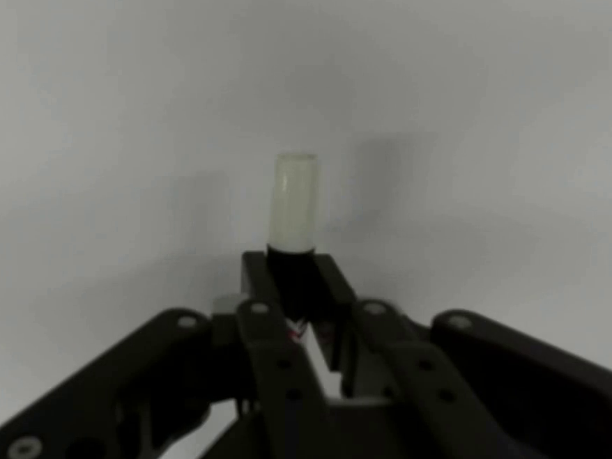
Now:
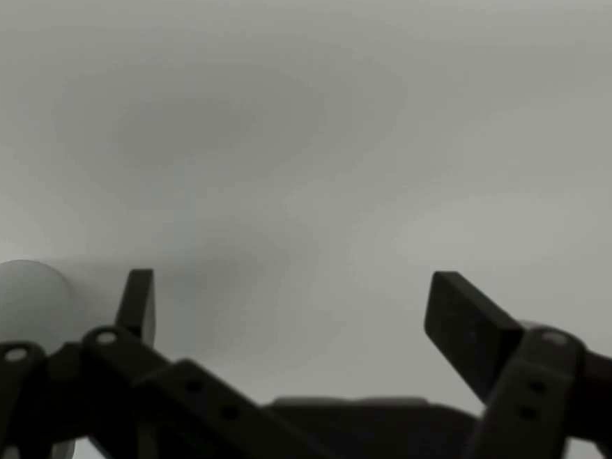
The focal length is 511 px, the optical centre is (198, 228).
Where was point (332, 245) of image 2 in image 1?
out of view
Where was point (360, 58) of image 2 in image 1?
out of view
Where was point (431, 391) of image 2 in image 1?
out of view
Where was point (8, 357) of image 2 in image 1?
on the gripper
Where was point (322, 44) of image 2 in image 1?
out of view
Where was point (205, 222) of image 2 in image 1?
out of view
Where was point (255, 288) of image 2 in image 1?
out of view
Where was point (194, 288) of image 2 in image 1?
out of view
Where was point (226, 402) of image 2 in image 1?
on the gripper
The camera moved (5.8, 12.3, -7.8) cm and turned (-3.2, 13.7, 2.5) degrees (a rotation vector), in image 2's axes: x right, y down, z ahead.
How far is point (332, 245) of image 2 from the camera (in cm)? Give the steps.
Same point in image 1: out of view, so can't triangulate
Estimated depth ≈ 38.3 cm
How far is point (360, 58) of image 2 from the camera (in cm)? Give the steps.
Same point in image 1: out of view, so can't triangulate
Estimated depth ≈ 33.2 cm
